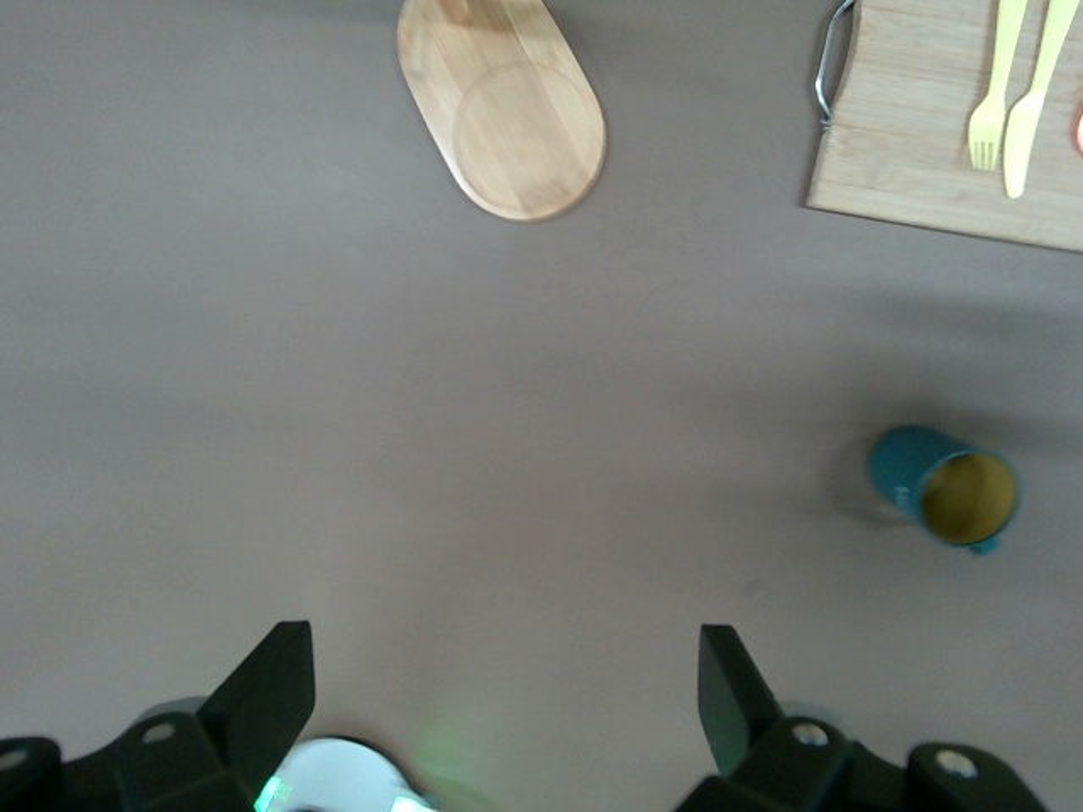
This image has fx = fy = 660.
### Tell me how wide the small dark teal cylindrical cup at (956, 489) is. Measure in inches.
3.2 in

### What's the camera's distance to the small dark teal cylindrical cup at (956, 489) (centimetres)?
57.3 cm

